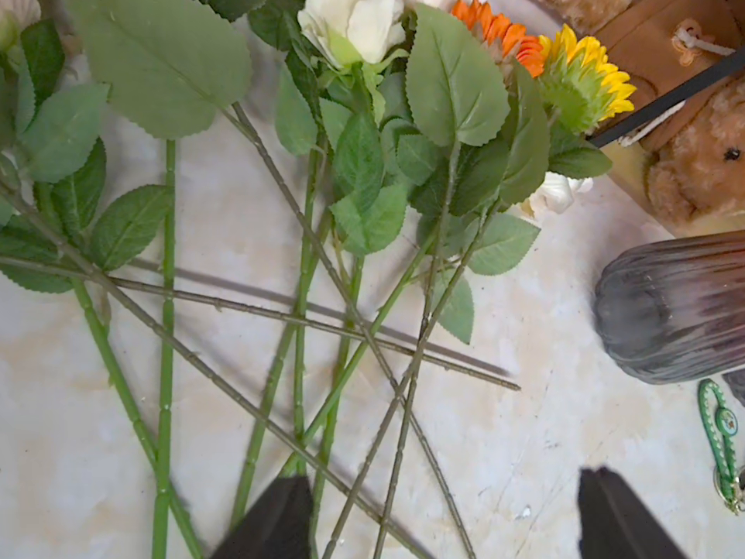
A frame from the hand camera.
- Tell me how much farther the gripper must advance to line up with the yellow sunflower near (588, 77). Write numbers in words.
- thirty-two centimetres
- Estimate how far from the lens the green stems near (166, 310) is. Write numbers in words.
- twenty-seven centimetres
- How far is the teddy near (722, 147) from the end of the gripper fingers? Write numbers in words.
- forty-two centimetres
- On which side, left or right, of the fingers is the green stems near (166, 310)?
- left
